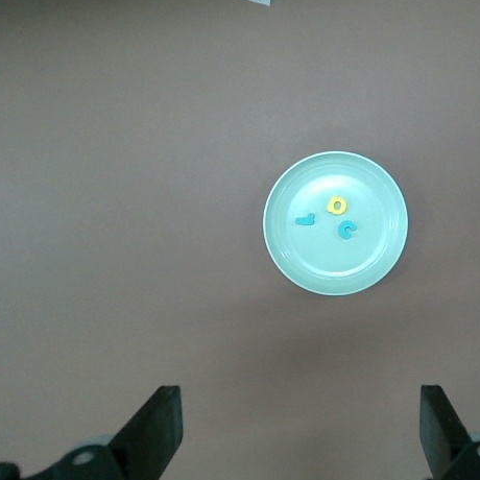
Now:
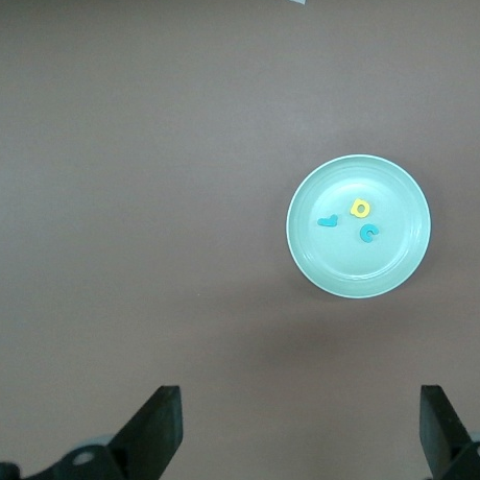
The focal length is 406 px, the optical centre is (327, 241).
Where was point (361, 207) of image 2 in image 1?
[337, 203]
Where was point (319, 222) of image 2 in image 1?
[297, 221]
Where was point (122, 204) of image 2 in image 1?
[100, 213]
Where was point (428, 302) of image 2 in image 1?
[411, 295]
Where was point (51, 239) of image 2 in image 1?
[32, 252]
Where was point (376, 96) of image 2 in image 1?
[346, 92]
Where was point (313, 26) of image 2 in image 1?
[279, 27]
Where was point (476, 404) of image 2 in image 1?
[466, 396]
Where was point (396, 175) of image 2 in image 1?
[369, 170]
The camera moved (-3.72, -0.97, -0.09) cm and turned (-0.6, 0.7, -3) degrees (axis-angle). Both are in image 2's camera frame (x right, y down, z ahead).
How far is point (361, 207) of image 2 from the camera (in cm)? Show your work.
In image 1: (337, 203)
Lens distortion: small
Corrected for the turn = (337, 203) rotated by (0.6, -0.7, 3) degrees = (334, 199)
Shift in x = 334 − 361 = -27 px
Pixels from centre = 334 − 327 = 7 px
Depth = (focal length × move right − pixels from centre × move ahead) ÷ shift = (406 × (-3.72) − 7 × (-0.09)) ÷ (-27) = (-1510.32 − (-0.63)) ÷ (-27) = -1509.69 ÷ (-27) = 55.9 cm
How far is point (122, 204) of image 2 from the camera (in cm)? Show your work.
In image 1: (100, 213)
Lens distortion: small
Corrected for the turn = (100, 213) rotated by (0.6, -0.7, 3) degrees = (95, 196)
Shift in x = 95 − 122 = -27 px
Pixels from centre = 95 − 327 = -232 px
Depth = (focal length × move right − pixels from centre × move ahead) ÷ shift = (406 × (-3.72) − (-232) × (-0.09)) ÷ (-27) = (-1510.32 − 20.88) ÷ (-27) = -1531.2 ÷ (-27) = 56.7 cm
